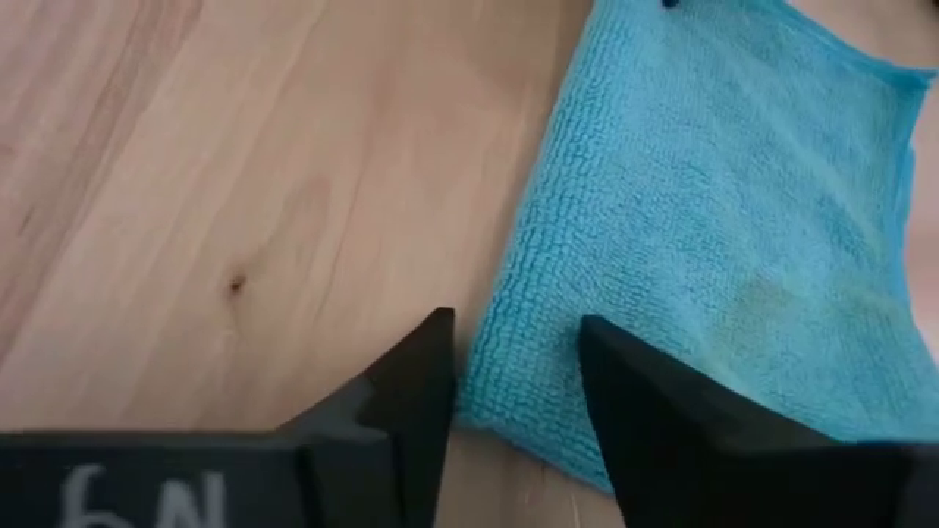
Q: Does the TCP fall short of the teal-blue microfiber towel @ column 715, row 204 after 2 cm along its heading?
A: Yes.
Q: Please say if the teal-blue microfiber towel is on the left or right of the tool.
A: right
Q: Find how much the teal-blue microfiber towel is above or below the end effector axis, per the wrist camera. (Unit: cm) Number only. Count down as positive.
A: -2.2
